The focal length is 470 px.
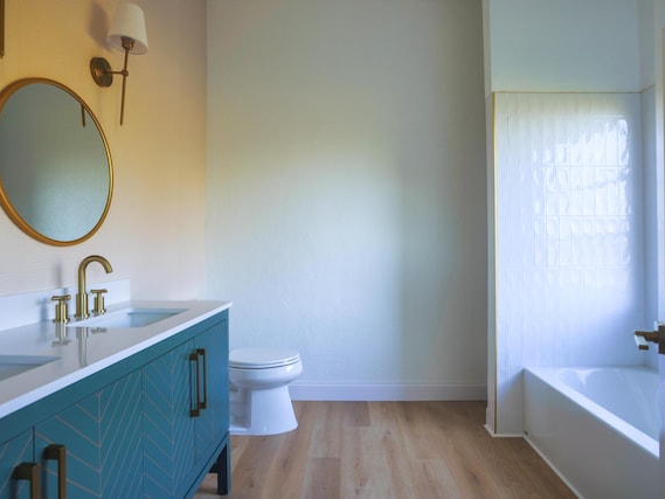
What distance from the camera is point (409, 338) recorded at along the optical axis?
3.18 m

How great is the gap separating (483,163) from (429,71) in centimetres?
72

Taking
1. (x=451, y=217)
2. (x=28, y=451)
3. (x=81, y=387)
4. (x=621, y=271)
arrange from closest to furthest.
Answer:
1. (x=28, y=451)
2. (x=81, y=387)
3. (x=621, y=271)
4. (x=451, y=217)

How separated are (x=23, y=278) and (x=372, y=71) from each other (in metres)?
2.49

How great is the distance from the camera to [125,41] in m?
1.89

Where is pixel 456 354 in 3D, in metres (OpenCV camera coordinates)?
(0.84, 0.71, 3.17)

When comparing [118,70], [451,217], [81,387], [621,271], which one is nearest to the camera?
[81,387]

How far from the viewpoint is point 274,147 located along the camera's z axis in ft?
10.5

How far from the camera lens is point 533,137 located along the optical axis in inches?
103

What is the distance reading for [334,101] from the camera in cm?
320

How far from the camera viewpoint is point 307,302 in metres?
3.20

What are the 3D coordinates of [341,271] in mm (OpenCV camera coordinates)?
(64, 152, 3191)

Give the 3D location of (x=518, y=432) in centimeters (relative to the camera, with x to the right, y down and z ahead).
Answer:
(103, 102, 259)

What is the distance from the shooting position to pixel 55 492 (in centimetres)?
89

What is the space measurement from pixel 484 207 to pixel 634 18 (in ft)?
4.34

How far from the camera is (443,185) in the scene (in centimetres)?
317

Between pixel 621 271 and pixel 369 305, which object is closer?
pixel 621 271

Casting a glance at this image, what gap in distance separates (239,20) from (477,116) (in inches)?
69.4

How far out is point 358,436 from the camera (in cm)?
258

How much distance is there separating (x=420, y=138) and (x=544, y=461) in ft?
6.74

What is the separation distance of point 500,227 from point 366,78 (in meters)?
1.39

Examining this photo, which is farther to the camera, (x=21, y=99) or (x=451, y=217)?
(x=451, y=217)

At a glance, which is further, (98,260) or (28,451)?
(98,260)
